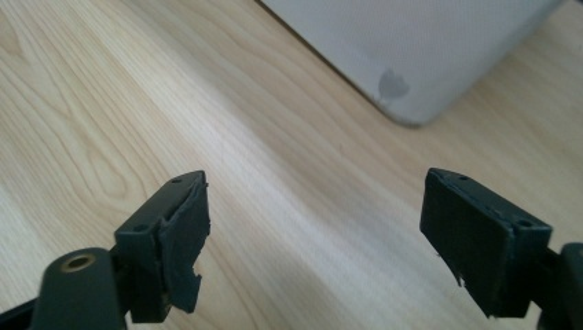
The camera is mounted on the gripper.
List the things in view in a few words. black gripper fingers, grey flat-looking object, wood-grain surface
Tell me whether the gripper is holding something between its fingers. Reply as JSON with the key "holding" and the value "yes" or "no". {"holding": "no"}
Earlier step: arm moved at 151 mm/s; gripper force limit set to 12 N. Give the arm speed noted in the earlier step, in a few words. 151 mm/s
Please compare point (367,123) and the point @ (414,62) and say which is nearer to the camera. the point @ (414,62)
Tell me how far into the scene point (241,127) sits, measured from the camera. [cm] 17.1cm
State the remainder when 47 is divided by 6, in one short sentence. The remainder is 5.
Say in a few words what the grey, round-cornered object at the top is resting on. a light wood-grain surface
